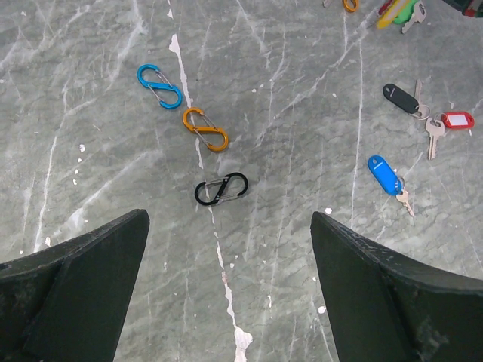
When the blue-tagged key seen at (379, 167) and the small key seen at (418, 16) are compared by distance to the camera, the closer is the blue-tagged key.
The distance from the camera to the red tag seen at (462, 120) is 361 millimetres.
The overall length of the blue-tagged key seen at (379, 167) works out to 49 millimetres.
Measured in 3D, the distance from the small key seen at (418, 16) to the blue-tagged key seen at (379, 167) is 221 millimetres.
